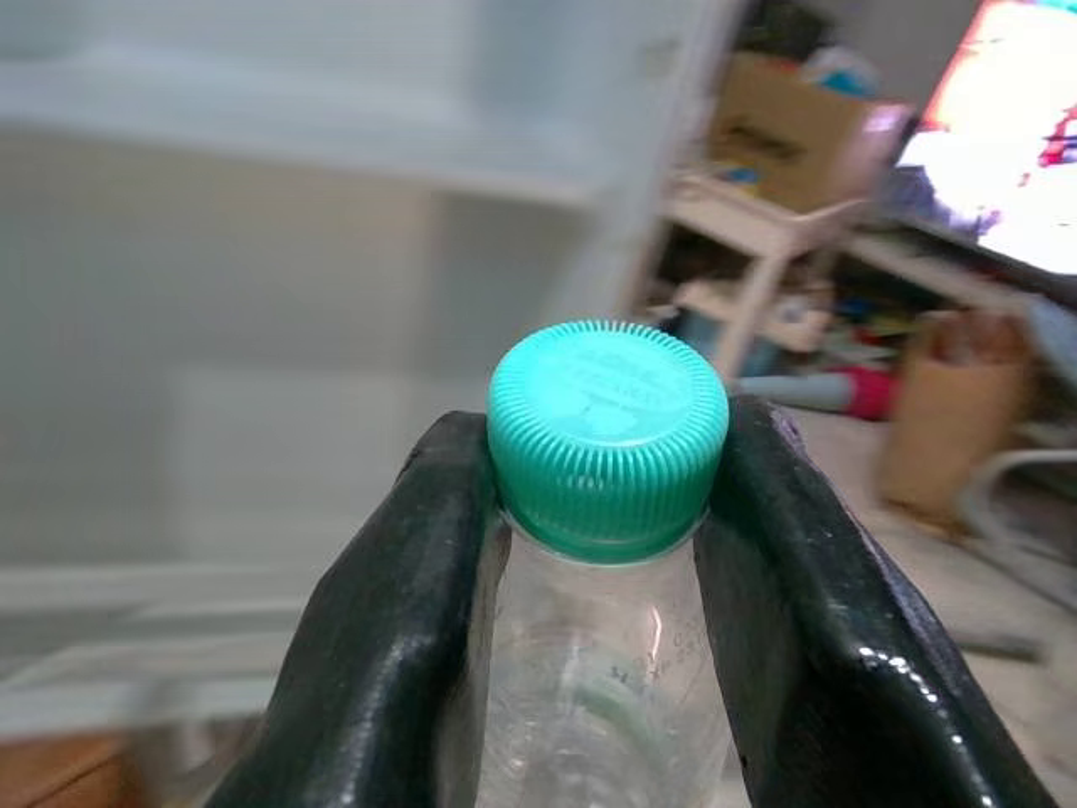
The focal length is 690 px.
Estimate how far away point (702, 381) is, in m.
0.087
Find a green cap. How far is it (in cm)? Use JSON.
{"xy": [608, 411], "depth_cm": 8.1}
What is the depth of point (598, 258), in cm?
33.2
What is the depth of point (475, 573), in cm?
6.9
